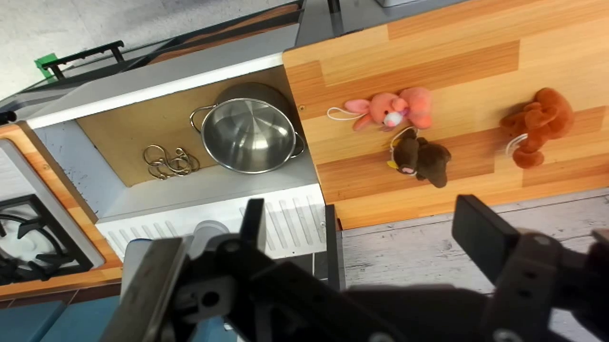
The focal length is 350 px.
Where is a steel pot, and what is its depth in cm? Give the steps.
Pixel: (248, 133)
Edge pixels: (209, 153), (289, 105)
Apparent size = √((289 − 209)² + (153 − 105)²) = 93 px
Physical size ≈ 12.5 cm
Depth = focal length × physical size ÷ apparent size = 350 × 12.5 ÷ 93 = 47.0 cm
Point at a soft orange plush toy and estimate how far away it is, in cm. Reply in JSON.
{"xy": [544, 120], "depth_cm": 32.2}
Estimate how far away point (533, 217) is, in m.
0.410
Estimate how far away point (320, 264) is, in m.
0.469
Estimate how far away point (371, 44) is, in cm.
34.3
